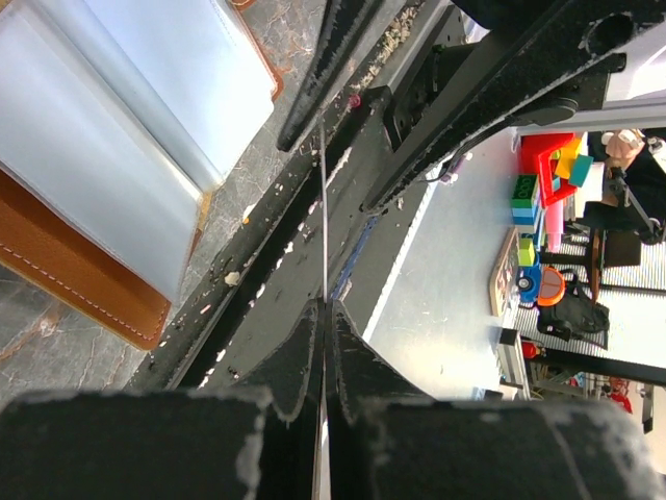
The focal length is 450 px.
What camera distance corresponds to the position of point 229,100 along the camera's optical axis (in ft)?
0.664

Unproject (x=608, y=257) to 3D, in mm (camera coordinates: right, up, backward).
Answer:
(1991, -56, -3247)

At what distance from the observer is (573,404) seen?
0.107 feet

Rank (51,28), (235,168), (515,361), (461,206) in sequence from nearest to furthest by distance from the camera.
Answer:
1. (51,28)
2. (235,168)
3. (461,206)
4. (515,361)

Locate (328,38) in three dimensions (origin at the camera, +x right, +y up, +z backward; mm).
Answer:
(-1, 55, -118)

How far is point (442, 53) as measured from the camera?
0.400 m

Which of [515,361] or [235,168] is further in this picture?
[515,361]

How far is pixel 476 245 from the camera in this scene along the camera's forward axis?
0.584 metres

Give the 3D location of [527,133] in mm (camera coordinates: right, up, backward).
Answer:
(320, 191, -742)

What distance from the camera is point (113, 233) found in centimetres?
13.9

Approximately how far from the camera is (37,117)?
5.09 inches

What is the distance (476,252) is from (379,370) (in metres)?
0.532

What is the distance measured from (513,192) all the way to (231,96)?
63.9cm

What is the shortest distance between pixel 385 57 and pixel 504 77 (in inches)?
11.08

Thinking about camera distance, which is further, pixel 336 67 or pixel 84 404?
pixel 336 67

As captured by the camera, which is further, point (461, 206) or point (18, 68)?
point (461, 206)

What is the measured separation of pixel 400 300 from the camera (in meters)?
0.400

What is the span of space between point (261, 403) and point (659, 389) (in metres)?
4.378

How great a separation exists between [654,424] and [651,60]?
4.100 metres

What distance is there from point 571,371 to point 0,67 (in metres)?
4.076

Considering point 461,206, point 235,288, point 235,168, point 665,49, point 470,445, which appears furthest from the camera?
point 461,206

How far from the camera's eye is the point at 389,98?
14.26 inches

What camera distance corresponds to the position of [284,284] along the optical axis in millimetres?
267
